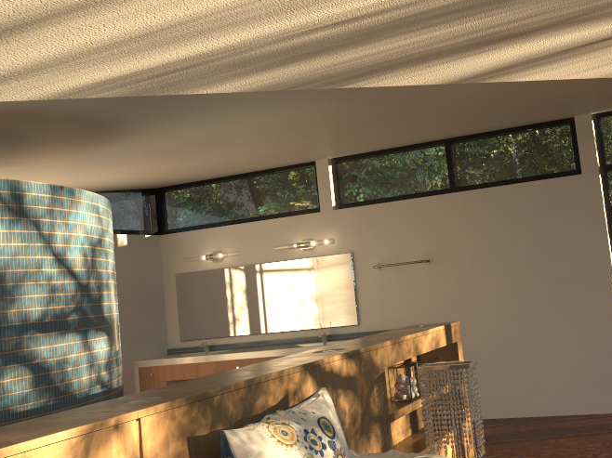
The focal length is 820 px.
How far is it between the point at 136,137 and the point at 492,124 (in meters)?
3.18

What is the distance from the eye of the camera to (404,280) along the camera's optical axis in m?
7.39

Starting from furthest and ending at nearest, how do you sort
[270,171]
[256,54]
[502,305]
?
[270,171], [502,305], [256,54]

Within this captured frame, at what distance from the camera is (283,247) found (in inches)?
308

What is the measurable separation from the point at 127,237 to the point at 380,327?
2.61 m

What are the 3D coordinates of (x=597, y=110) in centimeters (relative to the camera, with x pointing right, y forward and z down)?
(235, 639, -96)

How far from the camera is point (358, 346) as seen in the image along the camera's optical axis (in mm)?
3591

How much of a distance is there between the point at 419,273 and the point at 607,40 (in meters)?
3.96

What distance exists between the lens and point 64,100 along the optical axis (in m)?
2.89

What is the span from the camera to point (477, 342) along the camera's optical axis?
7.07 metres

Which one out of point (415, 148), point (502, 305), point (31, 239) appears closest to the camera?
point (31, 239)

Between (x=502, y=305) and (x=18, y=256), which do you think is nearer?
(x=18, y=256)

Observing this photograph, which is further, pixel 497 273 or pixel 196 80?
pixel 497 273

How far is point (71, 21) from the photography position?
2.30 meters

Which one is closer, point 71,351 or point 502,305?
point 71,351

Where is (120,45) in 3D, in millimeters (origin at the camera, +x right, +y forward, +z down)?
(-552, 2516, -553)

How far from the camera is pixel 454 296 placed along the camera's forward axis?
7.17 metres

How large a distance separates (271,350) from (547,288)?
246 centimetres

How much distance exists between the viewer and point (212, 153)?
18.5 feet

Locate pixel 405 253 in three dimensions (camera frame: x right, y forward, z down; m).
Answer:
(0.89, 7.39, 0.22)

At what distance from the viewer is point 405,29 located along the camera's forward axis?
290cm

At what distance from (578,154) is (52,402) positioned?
5062 millimetres

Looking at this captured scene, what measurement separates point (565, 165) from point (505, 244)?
0.85 meters
